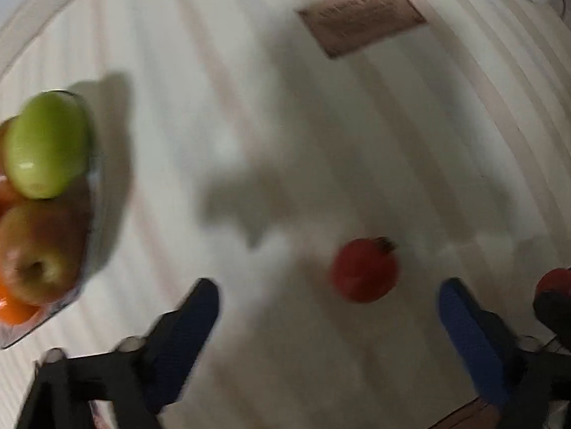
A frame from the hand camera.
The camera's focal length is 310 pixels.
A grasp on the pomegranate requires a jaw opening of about 3 cm.
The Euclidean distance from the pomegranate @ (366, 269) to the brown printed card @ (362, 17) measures 15 cm.
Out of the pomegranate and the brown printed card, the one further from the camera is the brown printed card.
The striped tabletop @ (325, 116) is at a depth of 17 cm.
